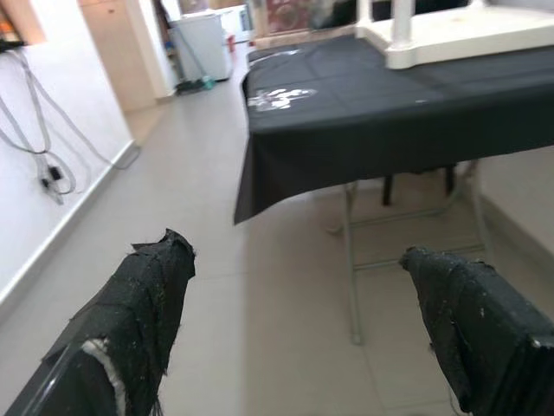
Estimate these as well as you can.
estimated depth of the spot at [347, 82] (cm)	64.9
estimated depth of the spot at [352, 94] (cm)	58.0
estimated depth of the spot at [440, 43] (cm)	67.3
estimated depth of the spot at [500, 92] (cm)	49.5
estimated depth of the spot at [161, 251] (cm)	8.6
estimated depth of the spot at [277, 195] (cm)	50.7
